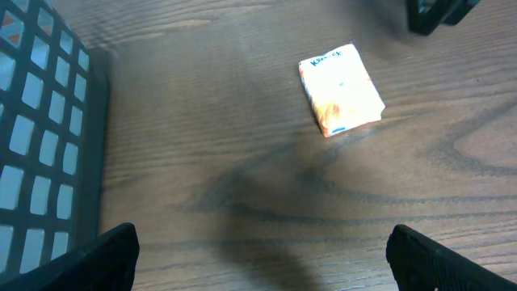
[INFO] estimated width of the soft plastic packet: 5.4 cm.
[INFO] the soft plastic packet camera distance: 22.9 cm.
